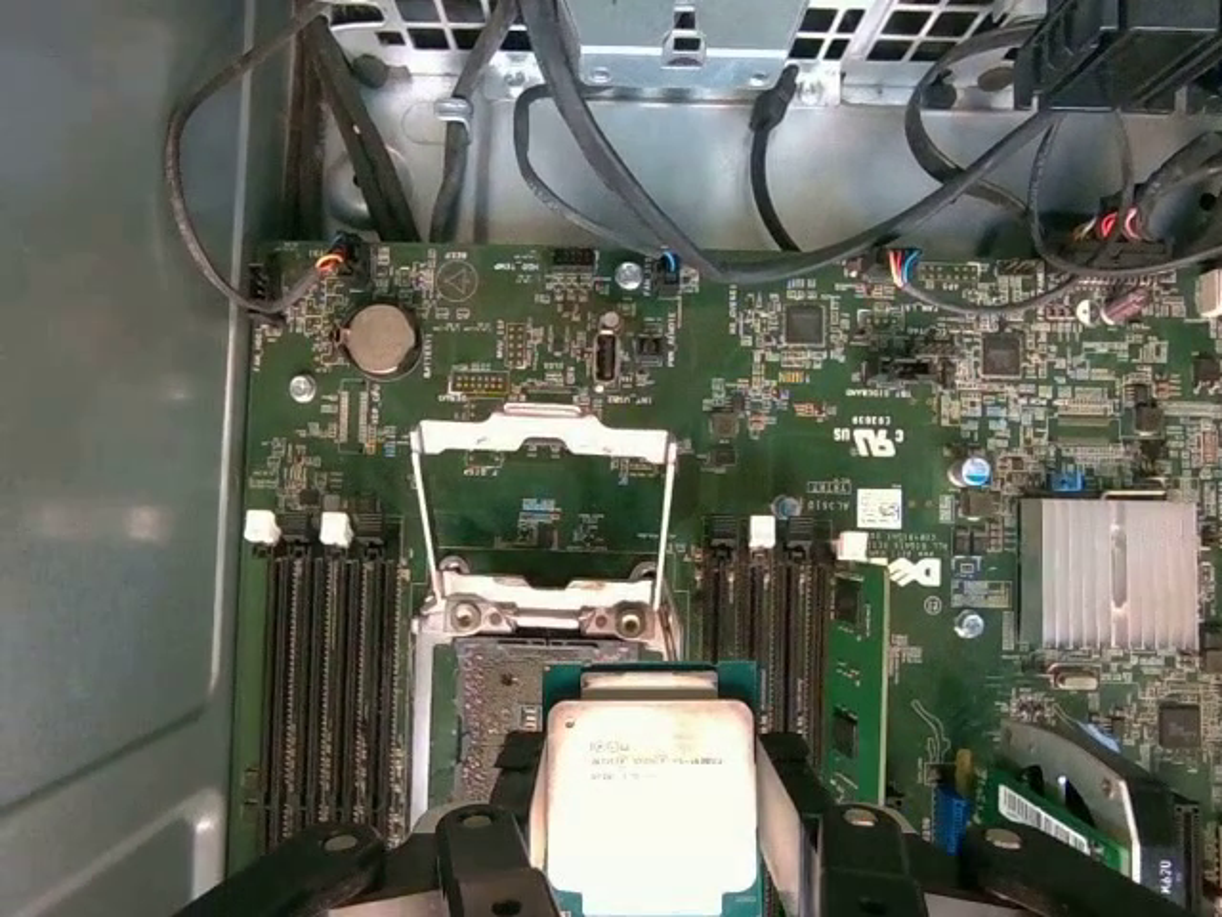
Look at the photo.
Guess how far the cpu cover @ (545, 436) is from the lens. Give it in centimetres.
Roughly 21.8 centimetres.

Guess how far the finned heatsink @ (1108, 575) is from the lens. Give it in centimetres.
Roughly 20.6 centimetres.

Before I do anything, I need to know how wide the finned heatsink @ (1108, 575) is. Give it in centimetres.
Looks like 4.6 centimetres.

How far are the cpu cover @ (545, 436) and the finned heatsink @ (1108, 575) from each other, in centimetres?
16.1 centimetres or so.

